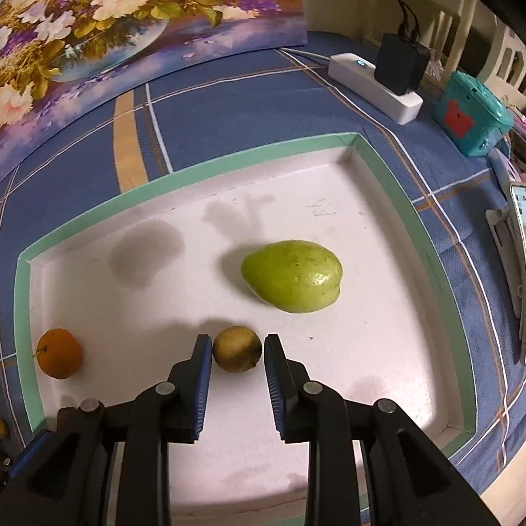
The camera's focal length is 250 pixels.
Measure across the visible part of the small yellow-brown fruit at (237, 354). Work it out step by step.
True size ≈ 2.5 cm
Edges: (236, 325), (238, 373)
Size in pixels = √((238 - 236)² + (373 - 325)²) = 48 px
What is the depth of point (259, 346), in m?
0.12
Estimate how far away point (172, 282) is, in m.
0.15
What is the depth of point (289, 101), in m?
0.20
